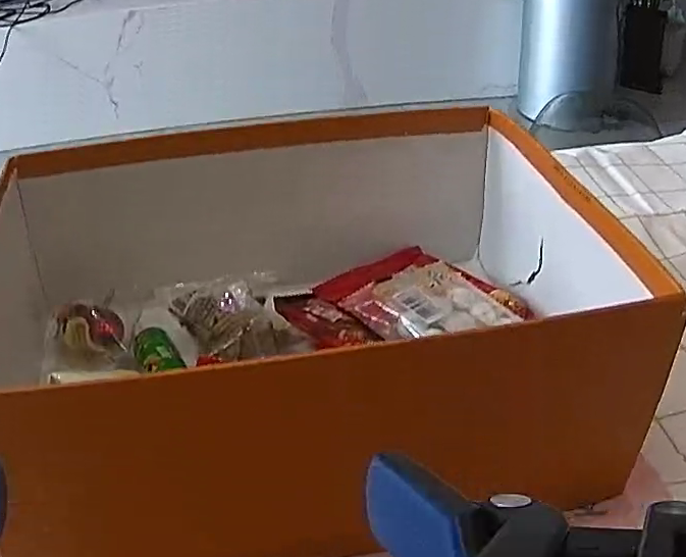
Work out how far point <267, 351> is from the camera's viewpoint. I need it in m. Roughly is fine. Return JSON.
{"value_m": 0.39}
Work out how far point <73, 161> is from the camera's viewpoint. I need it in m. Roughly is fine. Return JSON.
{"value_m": 0.39}
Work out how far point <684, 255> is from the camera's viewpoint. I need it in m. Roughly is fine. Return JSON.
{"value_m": 0.50}
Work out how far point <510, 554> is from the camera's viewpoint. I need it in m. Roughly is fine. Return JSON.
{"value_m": 0.09}
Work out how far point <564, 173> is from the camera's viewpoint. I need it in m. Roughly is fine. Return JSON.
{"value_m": 0.37}
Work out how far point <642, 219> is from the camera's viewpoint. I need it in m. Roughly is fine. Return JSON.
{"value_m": 0.54}
